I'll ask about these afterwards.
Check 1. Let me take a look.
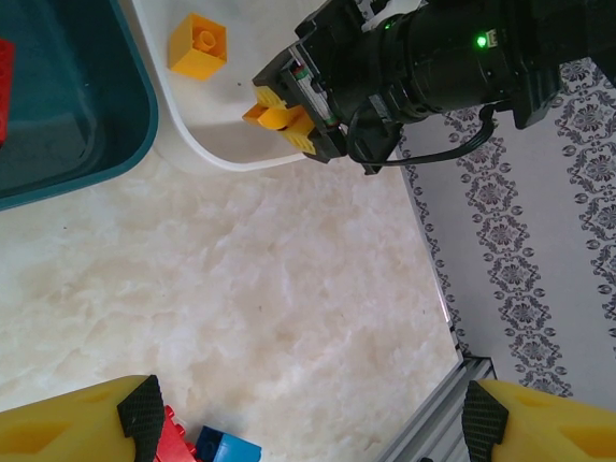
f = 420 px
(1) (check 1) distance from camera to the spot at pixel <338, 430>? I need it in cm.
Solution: 41.9 centimeters
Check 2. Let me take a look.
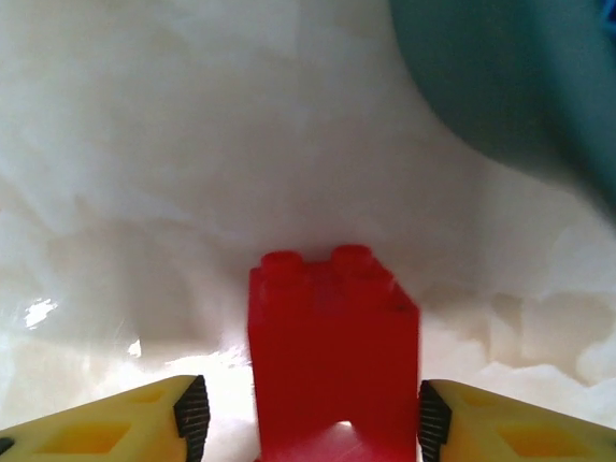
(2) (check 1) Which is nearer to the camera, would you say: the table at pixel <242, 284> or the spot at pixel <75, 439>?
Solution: The spot at pixel <75, 439>
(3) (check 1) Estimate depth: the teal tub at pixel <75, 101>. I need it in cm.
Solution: 30.0 centimeters
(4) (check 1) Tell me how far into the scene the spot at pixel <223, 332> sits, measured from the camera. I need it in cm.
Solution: 35.1 centimeters
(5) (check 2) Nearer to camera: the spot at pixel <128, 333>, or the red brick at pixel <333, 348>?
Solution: The red brick at pixel <333, 348>
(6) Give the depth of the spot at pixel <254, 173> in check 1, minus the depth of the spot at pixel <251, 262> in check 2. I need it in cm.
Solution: 30.0 centimeters
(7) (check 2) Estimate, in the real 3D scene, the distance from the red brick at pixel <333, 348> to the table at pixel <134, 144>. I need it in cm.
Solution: 6.1 centimeters
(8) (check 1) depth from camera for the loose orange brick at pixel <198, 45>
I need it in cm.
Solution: 33.4 centimeters
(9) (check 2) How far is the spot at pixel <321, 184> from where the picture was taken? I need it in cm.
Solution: 9.9 centimeters
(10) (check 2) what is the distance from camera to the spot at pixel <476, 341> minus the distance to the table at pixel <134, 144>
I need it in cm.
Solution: 2.2 centimeters
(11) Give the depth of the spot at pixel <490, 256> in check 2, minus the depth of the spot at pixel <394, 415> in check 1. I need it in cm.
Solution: -37.1 centimeters
